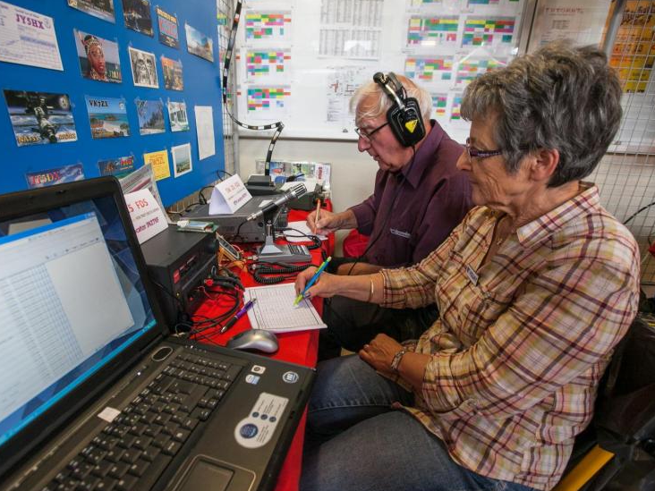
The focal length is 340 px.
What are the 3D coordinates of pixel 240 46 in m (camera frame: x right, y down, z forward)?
(-0.53, -1.20, 2.04)

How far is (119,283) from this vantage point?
529 millimetres

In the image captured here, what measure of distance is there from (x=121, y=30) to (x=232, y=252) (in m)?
0.70

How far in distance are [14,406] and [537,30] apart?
2.56 metres

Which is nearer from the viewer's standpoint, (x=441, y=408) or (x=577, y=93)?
(x=577, y=93)

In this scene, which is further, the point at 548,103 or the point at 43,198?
the point at 548,103

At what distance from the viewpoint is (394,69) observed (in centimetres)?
206

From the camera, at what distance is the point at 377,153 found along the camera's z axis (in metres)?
1.34

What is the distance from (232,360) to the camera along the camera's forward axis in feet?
1.91

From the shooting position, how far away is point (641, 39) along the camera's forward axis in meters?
1.82

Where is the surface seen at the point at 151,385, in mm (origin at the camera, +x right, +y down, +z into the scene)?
(-269, 214, 505)

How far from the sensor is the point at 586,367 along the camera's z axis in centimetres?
60

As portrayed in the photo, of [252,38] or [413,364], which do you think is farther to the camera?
[252,38]

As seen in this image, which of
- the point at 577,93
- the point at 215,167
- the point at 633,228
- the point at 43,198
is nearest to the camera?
the point at 43,198

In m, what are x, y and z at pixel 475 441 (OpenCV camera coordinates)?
(0.30, 0.40, 0.71)

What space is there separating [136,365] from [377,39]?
2095 millimetres

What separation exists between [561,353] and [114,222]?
2.50ft

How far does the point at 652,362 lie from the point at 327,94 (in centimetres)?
196

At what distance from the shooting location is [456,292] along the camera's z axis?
85 cm

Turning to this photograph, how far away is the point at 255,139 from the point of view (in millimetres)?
2212

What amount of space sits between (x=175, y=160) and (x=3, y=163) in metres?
0.69

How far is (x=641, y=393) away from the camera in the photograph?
62cm

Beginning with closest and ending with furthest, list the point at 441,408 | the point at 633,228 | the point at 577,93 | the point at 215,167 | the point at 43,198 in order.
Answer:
the point at 43,198
the point at 577,93
the point at 441,408
the point at 215,167
the point at 633,228
